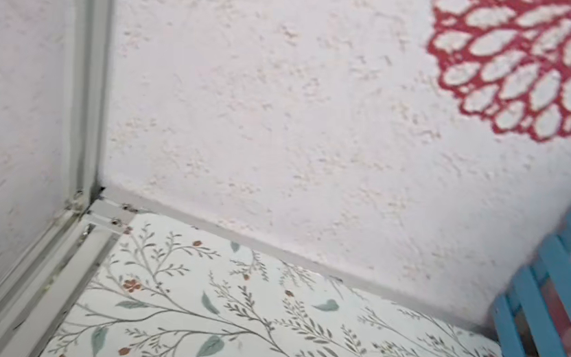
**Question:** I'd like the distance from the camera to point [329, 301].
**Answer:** 47.2 cm

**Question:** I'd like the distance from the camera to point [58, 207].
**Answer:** 46.3 cm

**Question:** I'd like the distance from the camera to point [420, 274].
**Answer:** 53.8 cm

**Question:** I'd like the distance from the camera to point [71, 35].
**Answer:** 40.8 cm

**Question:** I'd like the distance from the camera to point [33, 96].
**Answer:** 37.2 cm

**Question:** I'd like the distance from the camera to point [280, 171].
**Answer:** 50.1 cm

